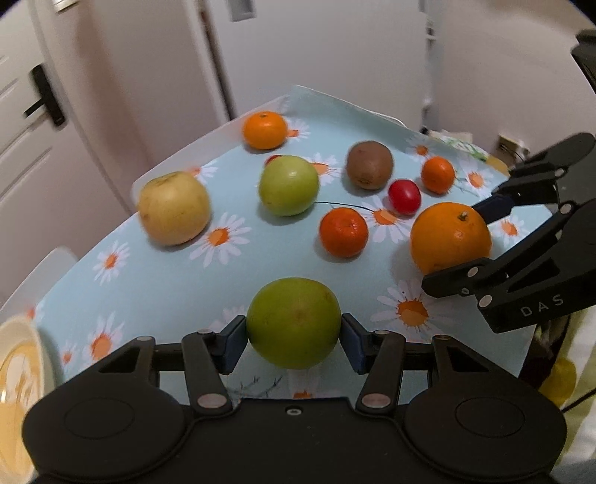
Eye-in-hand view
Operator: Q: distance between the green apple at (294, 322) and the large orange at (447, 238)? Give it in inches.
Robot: 4.2 inches
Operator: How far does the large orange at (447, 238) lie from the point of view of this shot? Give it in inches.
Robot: 6.1 inches
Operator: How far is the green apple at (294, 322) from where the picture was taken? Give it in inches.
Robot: 4.8 inches
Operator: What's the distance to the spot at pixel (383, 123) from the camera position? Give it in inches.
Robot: 11.7 inches
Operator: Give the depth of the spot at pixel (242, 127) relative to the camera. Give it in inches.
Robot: 13.9 inches
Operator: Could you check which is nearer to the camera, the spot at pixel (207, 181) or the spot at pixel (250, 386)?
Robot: The spot at pixel (250, 386)
